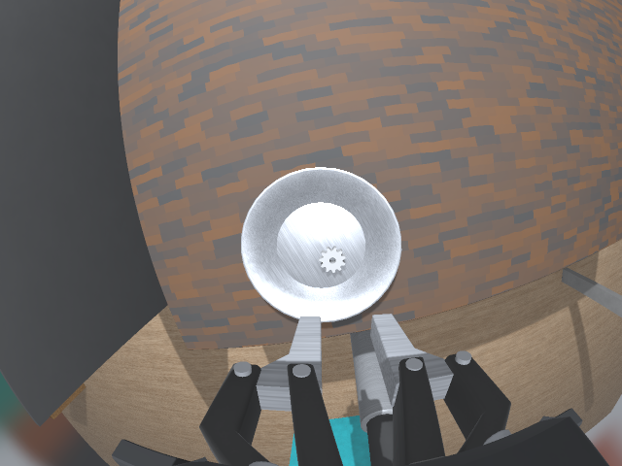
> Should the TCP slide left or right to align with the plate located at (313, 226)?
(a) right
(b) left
(b) left
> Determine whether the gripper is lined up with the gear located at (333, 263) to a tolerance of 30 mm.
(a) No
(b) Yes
(a) No
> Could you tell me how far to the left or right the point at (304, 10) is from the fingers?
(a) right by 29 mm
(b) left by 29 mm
(b) left by 29 mm
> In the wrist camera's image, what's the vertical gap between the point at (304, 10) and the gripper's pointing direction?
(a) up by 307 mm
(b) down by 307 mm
(a) up by 307 mm
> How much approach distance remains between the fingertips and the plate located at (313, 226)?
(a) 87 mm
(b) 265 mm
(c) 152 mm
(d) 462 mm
(b) 265 mm
